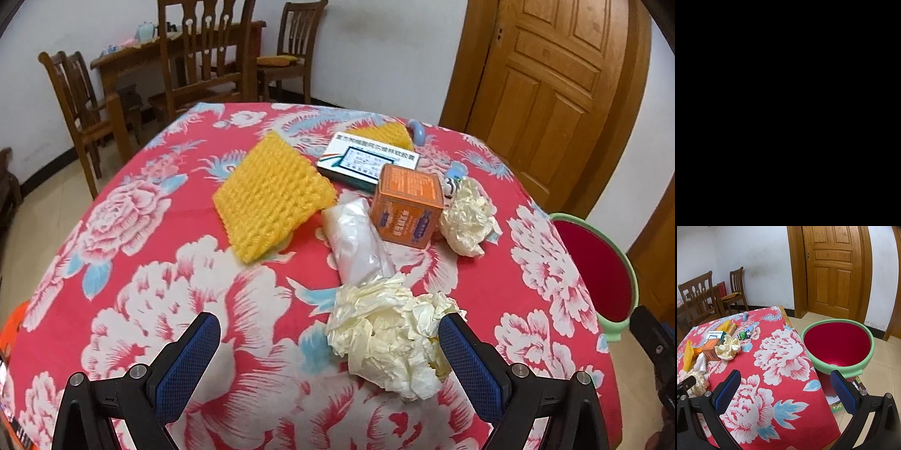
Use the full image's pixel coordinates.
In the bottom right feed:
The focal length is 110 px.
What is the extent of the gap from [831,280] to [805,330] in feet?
4.15

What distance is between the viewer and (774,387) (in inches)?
6.92

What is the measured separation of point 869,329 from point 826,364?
50.06 inches

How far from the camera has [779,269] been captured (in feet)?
4.07

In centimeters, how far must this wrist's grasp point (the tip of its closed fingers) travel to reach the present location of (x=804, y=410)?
8.0

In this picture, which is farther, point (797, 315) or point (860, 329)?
point (797, 315)

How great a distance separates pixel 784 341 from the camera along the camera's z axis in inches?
11.03

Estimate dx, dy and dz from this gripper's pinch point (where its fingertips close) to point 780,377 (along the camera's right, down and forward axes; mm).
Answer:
(-14, 36, 65)

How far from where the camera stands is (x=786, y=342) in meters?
0.28

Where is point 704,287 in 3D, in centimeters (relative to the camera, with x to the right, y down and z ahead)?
(-88.6, -54.9, 75.8)

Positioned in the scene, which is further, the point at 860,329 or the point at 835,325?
the point at 835,325

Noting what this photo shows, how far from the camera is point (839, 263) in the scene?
1.01 meters

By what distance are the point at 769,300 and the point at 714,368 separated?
1.62 m

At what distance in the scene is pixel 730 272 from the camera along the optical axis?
5.107ft

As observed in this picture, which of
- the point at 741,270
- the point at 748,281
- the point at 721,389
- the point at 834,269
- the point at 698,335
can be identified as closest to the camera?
the point at 721,389

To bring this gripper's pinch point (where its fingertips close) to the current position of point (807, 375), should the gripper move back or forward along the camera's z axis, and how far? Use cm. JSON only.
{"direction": "forward", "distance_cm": 6.4}

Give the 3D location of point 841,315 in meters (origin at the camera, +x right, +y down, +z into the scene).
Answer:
(0.777, -0.336, 1.415)

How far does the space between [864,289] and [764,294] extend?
1.48m

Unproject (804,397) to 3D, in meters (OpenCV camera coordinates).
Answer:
(0.026, 0.099, 0.156)

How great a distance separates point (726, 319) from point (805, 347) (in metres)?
0.41

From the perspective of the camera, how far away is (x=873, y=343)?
238 millimetres

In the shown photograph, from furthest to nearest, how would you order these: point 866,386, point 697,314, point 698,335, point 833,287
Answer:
point 833,287
point 697,314
point 866,386
point 698,335

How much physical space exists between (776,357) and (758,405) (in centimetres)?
11.6

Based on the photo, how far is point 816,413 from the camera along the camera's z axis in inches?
5.17

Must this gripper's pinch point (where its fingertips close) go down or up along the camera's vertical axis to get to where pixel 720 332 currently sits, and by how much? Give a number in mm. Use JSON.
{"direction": "up", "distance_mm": 56}

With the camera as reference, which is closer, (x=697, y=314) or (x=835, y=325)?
(x=835, y=325)

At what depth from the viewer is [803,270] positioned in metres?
1.27
